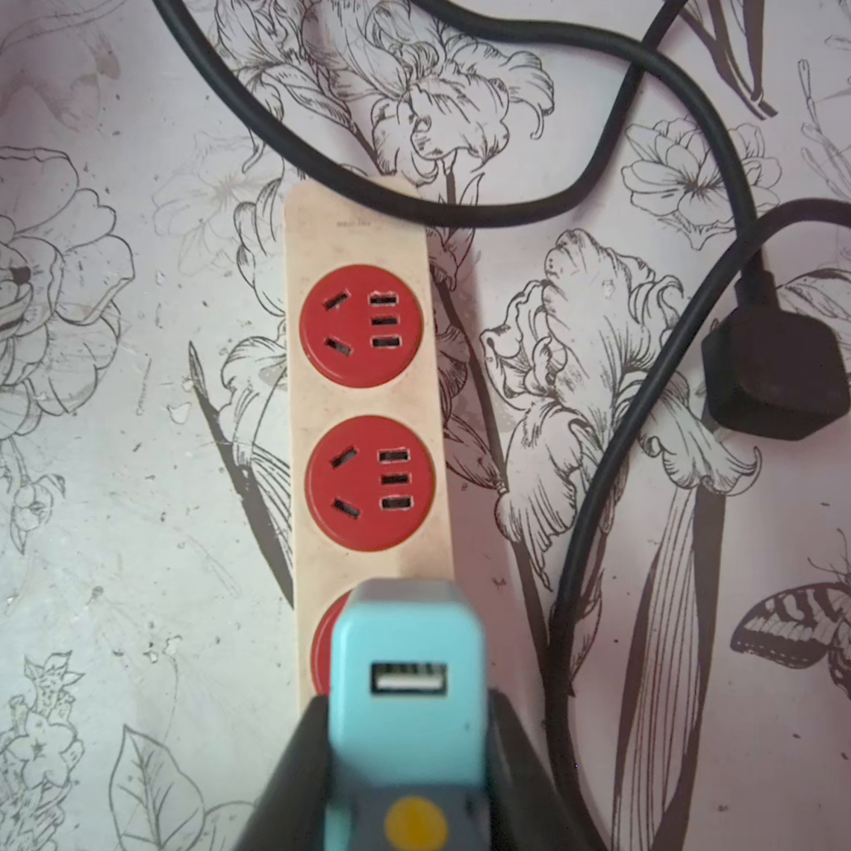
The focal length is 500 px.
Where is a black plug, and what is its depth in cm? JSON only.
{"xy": [774, 368], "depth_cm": 15.1}
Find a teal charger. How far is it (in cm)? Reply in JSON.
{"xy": [411, 658], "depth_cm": 8.1}
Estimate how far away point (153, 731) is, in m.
0.158
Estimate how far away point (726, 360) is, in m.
0.155
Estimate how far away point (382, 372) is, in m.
0.151
